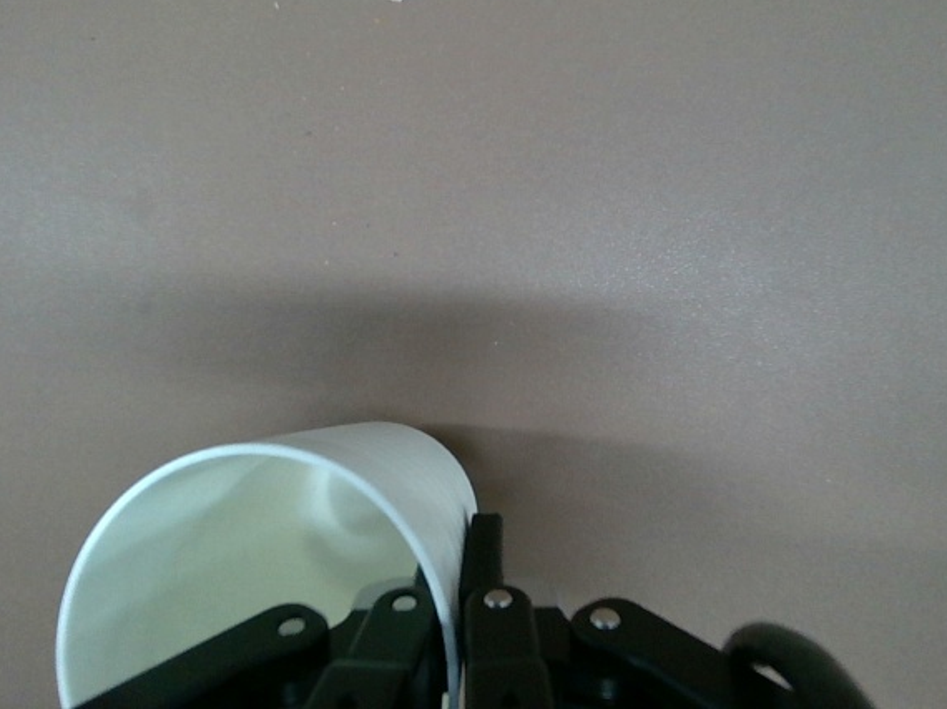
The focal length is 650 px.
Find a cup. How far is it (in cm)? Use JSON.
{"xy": [316, 517], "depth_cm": 19.9}
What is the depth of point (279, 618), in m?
0.109
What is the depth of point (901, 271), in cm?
19.0
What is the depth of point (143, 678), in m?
0.096
